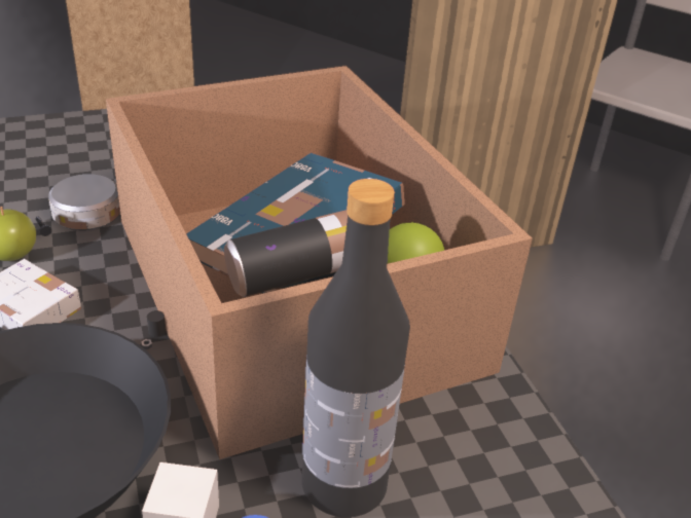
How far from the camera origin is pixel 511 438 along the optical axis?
75.2cm

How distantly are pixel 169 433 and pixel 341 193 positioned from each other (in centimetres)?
30.3

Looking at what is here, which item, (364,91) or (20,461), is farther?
(364,91)

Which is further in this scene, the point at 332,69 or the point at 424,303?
the point at 332,69

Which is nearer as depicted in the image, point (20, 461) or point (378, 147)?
point (20, 461)

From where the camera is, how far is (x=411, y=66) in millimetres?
1957

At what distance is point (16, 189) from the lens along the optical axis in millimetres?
1042

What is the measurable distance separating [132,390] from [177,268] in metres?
0.14

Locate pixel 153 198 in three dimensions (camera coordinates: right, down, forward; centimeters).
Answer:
(-17.9, -5.6, 73.9)

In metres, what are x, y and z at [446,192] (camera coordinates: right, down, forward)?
(0.104, -0.068, 0.818)

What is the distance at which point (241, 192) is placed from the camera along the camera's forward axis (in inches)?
40.64

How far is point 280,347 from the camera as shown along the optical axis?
26.05 inches

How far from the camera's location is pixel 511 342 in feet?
6.95

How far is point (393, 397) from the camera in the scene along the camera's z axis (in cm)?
60.3

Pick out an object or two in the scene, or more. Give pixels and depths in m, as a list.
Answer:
- can (84, 201): 0.966 m
- bottle (355, 365): 0.564 m

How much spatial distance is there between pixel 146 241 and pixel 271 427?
0.25 metres

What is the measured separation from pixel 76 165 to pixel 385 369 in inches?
27.30

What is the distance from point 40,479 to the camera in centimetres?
67.8
